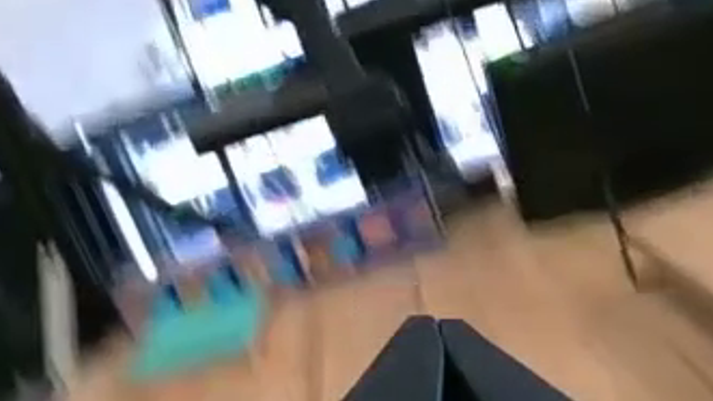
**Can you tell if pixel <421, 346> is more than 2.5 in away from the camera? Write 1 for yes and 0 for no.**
1

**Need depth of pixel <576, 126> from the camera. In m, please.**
0.604 m.

